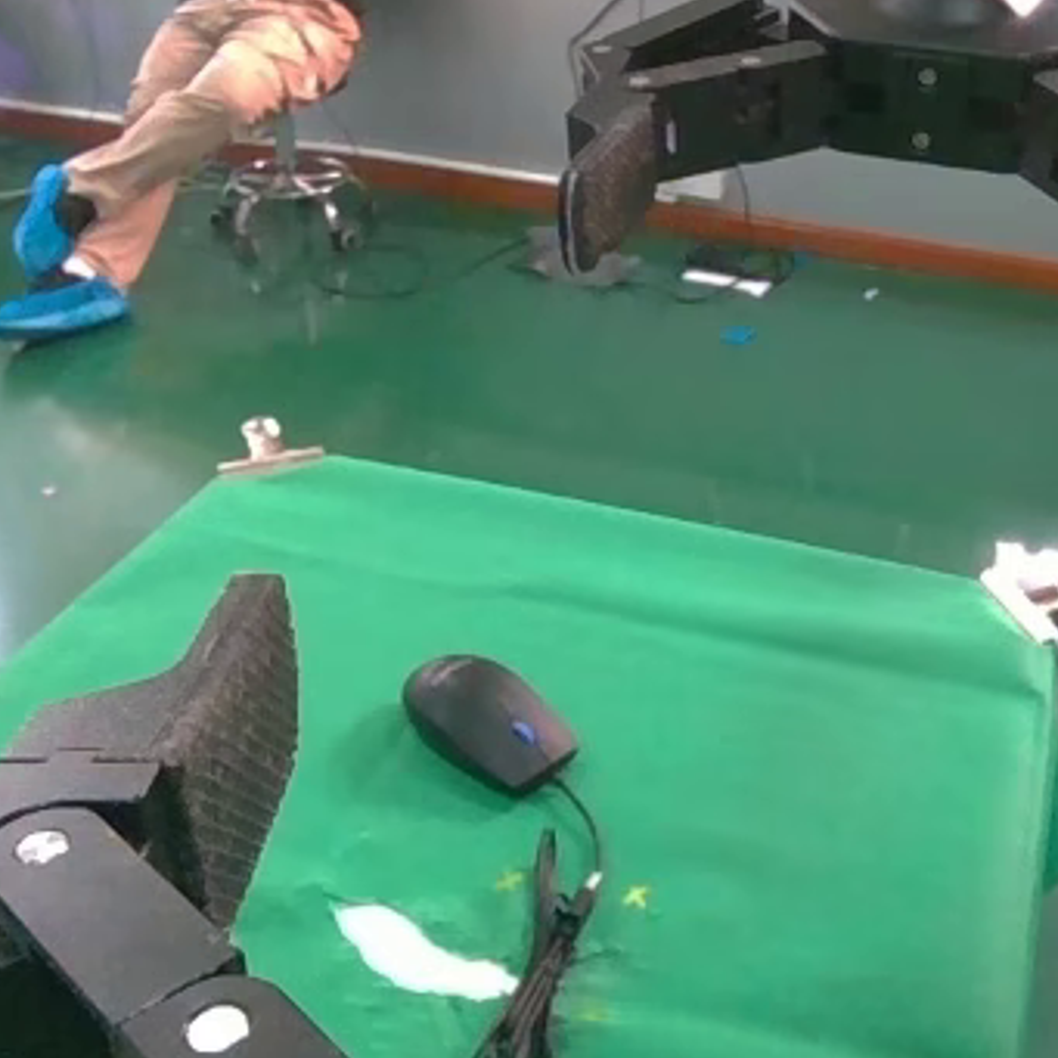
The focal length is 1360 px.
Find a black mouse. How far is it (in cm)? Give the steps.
Location: (488, 718)
Edge pixels: (450, 758), (527, 681)
Size in the image = √((527 − 450)² + (758 − 681)²) = 109 px
True size ≈ 5.8 cm
Distance = focal length × true size / size in the image = 1360 × 5.8 / 109 = 72.4 cm
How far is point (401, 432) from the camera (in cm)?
250.9
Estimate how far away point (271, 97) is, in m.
2.916
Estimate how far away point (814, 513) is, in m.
2.311
